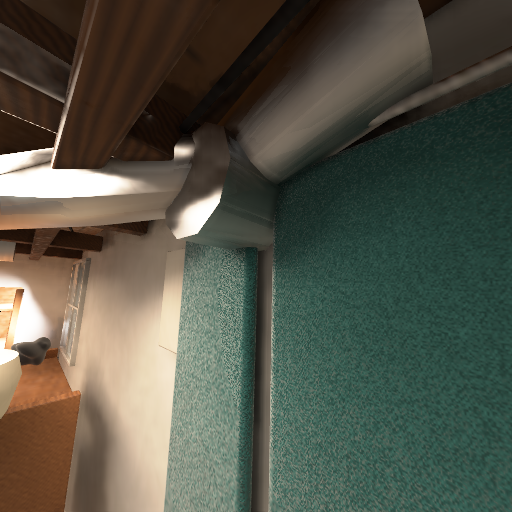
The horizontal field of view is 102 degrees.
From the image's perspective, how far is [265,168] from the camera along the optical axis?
0.509m

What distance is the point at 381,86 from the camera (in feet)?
1.180

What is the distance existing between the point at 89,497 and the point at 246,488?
1.818 m

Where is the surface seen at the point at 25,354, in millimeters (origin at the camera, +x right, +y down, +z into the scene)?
(-1621, 693, 1453)

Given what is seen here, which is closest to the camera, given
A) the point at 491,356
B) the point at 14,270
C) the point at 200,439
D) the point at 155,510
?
the point at 491,356

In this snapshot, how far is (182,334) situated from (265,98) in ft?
2.597

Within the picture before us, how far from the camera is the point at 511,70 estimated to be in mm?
352

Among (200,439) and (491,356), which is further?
(200,439)

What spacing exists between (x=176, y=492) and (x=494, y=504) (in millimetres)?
859

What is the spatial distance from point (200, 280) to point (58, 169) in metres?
0.513

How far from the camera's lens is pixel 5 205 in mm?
638

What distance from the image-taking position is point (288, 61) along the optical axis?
39.5cm

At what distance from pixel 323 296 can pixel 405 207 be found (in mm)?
225

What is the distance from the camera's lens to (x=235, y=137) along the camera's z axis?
1.610 feet

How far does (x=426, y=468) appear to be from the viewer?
30.7cm

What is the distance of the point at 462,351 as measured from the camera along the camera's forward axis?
29.8cm

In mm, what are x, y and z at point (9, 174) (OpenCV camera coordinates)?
(-722, -239, 605)

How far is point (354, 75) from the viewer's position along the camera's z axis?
13.92 inches

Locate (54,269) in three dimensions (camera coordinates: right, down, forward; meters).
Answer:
(-3.090, 0.207, 3.169)

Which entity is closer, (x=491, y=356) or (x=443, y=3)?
(x=491, y=356)

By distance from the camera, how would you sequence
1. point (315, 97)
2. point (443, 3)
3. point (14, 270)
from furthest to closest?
point (14, 270)
point (443, 3)
point (315, 97)

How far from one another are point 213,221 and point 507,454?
57.2cm
